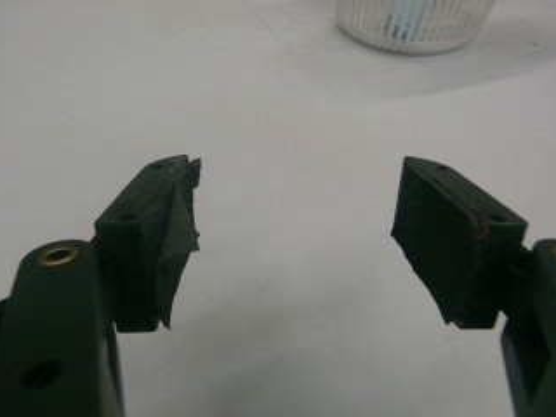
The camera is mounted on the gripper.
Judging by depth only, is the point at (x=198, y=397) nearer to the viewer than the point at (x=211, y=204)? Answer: Yes
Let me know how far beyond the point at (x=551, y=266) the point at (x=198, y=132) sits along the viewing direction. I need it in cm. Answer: About 14.5 centimetres
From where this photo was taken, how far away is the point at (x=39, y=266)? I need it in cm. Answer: About 7.0 centimetres
